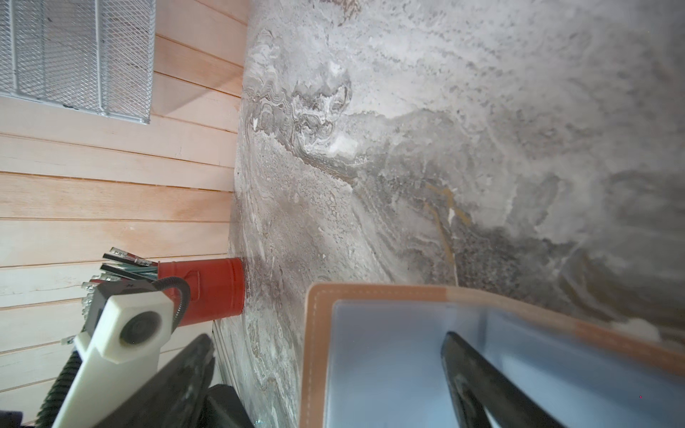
How much more remote from the camera is the point at <64, 114> than the point at <552, 380>, in millimetres?
Something like 285 millimetres.
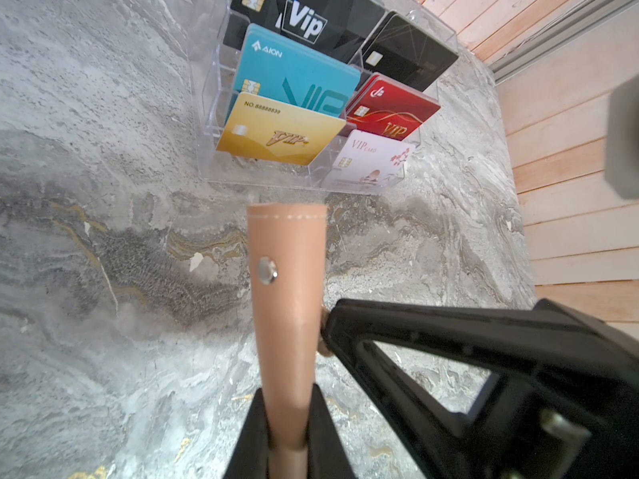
How much more remote from the camera is the point at <481, 401> than the point at <285, 457>, in millimetres?
Something like 31 millimetres.
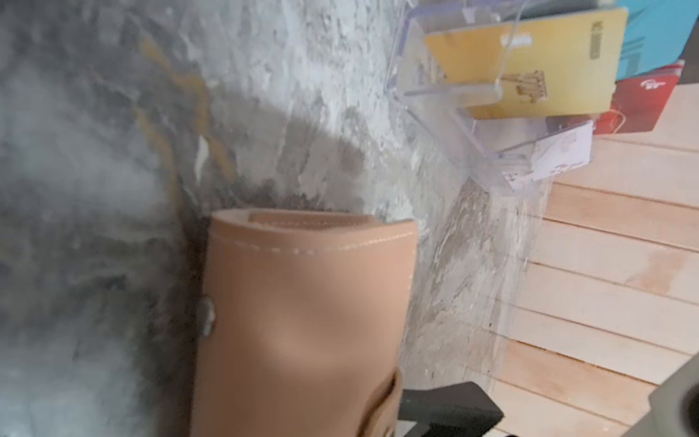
How much more remote from the camera is the point at <676, 294> than the point at <282, 98>, in millimetres?
Something like 590 millimetres.
